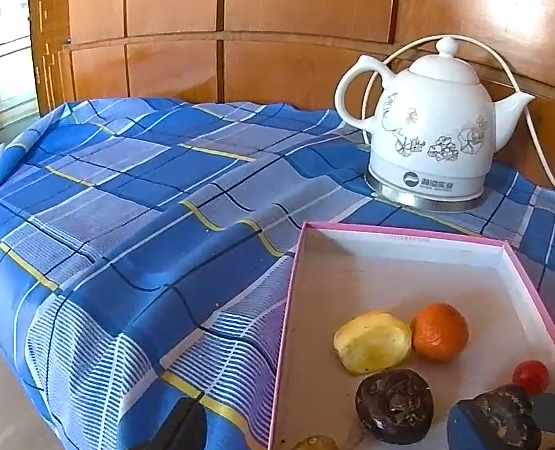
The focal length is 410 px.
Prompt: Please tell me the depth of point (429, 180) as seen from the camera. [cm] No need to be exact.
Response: Roughly 43cm

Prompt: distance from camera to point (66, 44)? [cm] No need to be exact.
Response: Roughly 123cm

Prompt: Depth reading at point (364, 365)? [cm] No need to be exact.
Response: Roughly 24cm

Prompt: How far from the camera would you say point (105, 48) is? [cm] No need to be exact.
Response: Roughly 106cm

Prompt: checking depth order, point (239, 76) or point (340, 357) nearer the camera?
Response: Point (340, 357)

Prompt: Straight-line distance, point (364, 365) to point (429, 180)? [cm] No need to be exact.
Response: Roughly 26cm

